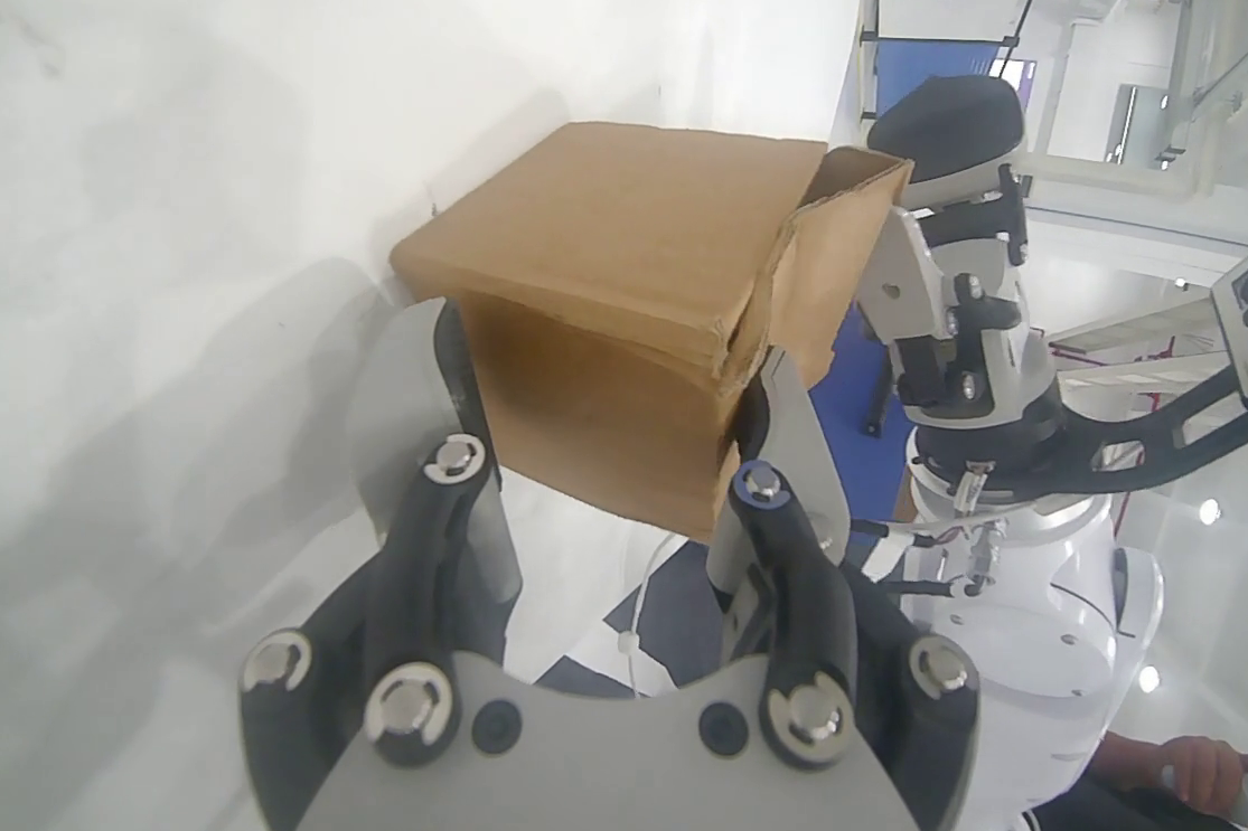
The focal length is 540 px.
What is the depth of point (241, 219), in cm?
9.1
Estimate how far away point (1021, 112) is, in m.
0.203
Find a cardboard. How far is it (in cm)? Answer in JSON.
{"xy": [622, 277], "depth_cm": 10.6}
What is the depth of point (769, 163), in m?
0.134
